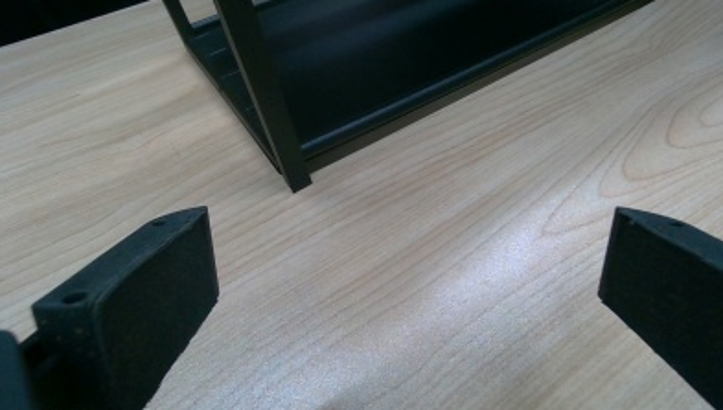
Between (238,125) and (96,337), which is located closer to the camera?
(96,337)

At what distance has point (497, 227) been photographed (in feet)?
0.43

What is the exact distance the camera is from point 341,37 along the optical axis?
22.5 centimetres

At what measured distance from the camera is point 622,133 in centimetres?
15.3

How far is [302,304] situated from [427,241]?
44 mm

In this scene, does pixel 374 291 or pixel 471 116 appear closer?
pixel 374 291

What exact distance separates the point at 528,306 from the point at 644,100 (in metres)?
0.12

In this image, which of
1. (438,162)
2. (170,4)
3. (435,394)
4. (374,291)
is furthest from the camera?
(170,4)

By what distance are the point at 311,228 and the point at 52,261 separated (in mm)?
98

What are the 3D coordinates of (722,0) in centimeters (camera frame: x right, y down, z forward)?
(19.8, -11.2, 21.5)

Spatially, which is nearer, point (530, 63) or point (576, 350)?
point (576, 350)

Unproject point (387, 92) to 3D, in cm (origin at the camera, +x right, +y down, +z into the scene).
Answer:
(1.2, -5.0, 17.9)

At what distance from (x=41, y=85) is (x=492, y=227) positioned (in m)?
0.30

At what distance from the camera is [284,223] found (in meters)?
0.14

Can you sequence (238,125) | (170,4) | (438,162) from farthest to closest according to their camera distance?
(170,4)
(238,125)
(438,162)

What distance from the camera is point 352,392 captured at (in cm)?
10.2

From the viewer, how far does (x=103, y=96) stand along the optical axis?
0.784ft

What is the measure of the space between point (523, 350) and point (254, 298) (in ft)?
0.26

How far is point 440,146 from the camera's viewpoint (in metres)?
0.16

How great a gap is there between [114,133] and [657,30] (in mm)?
286

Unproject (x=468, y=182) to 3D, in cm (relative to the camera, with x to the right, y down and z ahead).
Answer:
(3.9, -0.8, 14.6)

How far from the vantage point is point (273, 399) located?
0.10 metres

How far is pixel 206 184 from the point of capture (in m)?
0.17
